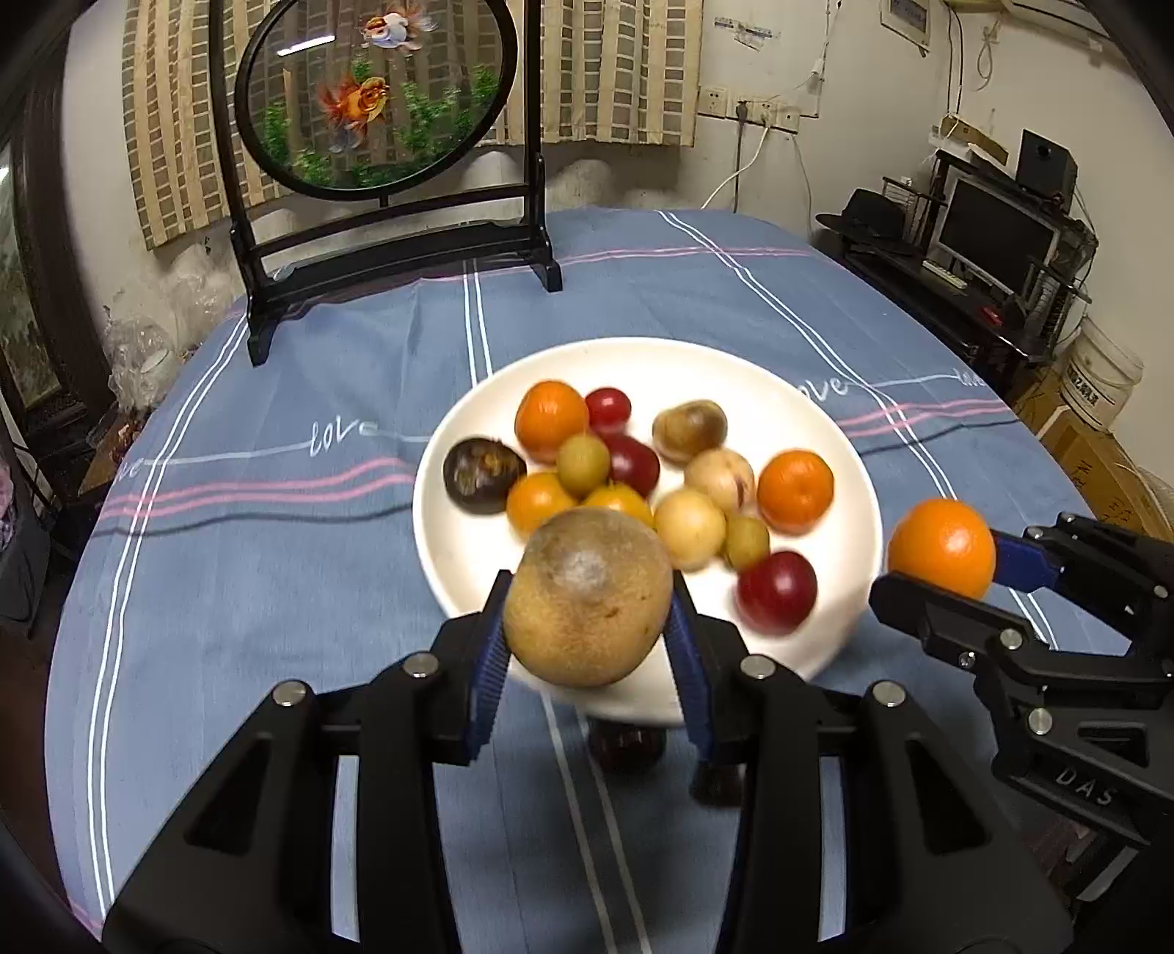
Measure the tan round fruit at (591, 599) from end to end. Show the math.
Physical span ≈ 3.4 cm
Opposite edges: (516, 572), (662, 626)
Span in the image = √((662 − 516)² + (626 − 572)²) = 156 px
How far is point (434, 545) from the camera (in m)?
0.204
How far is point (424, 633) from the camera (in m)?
0.199
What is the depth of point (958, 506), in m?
0.104
